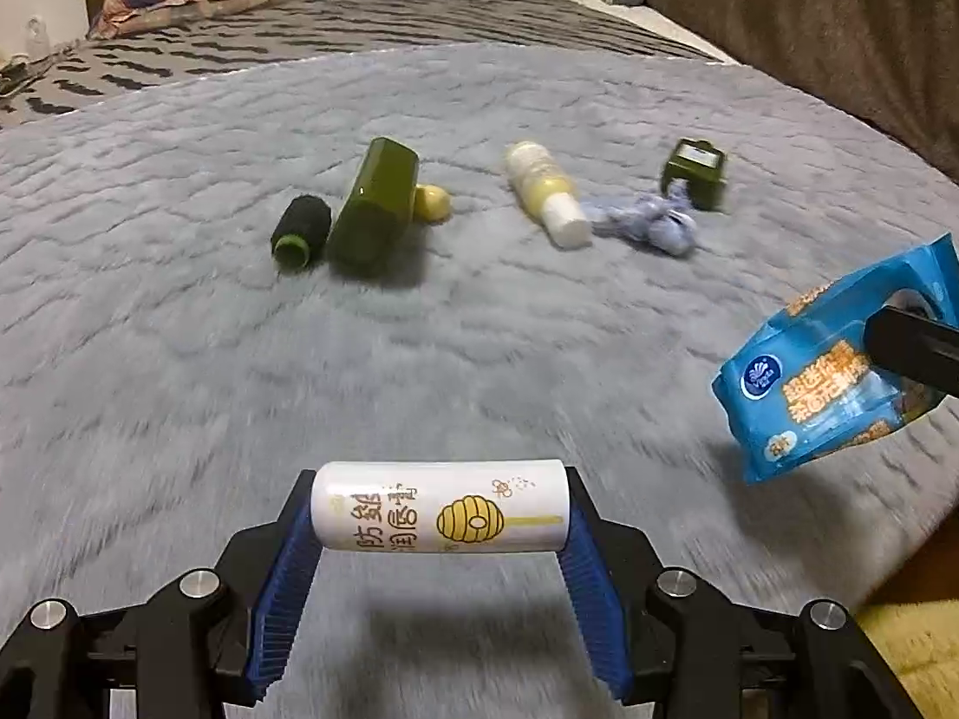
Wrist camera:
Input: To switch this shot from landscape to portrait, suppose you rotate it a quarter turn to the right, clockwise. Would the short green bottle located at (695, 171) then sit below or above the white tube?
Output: below
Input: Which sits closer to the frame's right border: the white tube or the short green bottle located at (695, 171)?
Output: the short green bottle
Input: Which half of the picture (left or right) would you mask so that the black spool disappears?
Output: left
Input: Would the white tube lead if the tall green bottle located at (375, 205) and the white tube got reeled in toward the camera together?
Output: yes
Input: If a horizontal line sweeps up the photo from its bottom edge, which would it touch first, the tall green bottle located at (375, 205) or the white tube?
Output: the white tube
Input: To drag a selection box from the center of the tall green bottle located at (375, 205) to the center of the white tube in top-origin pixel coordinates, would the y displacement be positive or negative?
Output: positive
